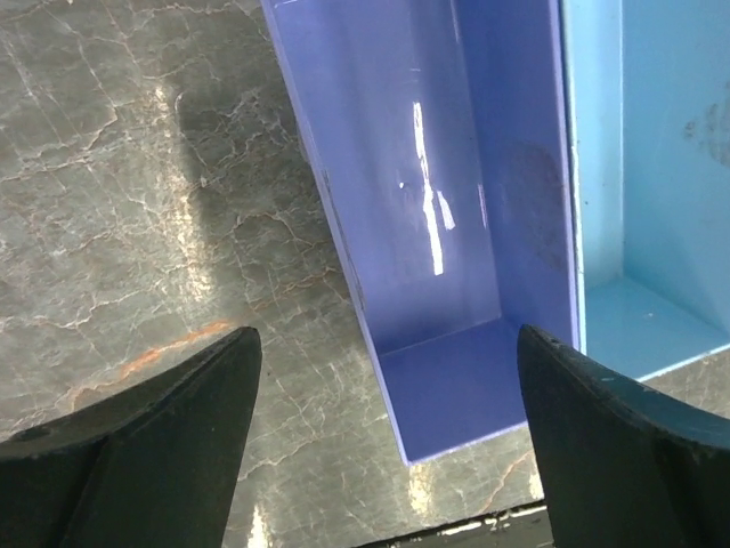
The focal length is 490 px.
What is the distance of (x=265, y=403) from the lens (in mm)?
245

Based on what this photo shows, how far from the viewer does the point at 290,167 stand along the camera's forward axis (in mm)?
203

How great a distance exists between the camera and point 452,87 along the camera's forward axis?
0.658 feet

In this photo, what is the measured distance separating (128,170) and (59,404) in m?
0.111

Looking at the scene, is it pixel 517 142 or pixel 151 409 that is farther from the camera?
pixel 517 142

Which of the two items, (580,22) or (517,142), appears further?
(580,22)

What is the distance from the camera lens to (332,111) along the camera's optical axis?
0.195 meters

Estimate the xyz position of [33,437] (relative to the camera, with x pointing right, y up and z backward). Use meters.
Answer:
(-0.050, -0.025, -0.076)

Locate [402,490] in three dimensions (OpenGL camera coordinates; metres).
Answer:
(0.022, -0.128, -0.289)

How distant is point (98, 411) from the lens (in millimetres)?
89

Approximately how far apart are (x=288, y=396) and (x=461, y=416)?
0.303 ft

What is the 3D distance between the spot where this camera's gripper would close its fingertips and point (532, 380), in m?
0.044

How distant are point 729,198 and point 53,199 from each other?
0.831ft

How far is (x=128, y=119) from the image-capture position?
0.605ft

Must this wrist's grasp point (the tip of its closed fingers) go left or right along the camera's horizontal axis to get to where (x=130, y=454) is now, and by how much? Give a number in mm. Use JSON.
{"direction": "left", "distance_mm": 43}

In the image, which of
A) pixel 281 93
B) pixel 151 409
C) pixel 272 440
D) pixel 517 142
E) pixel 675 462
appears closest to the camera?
pixel 675 462

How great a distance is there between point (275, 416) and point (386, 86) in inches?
6.46

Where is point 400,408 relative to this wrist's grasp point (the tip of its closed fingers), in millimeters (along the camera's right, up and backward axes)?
(8, -37, -57)

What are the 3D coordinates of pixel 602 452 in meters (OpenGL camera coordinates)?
(0.043, -0.033, -0.087)

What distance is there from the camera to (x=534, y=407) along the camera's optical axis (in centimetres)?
13.0

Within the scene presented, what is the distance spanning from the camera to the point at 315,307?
230 millimetres

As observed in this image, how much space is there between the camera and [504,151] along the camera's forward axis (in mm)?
185

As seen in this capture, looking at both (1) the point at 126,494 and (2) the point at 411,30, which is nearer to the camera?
(1) the point at 126,494

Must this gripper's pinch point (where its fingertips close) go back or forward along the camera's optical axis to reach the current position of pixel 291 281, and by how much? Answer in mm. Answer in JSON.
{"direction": "forward", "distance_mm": 74}

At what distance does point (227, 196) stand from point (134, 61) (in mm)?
57

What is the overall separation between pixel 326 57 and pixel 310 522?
0.245 meters

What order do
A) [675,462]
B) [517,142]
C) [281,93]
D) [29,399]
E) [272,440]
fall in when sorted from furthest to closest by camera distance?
1. [272,440]
2. [29,399]
3. [281,93]
4. [517,142]
5. [675,462]
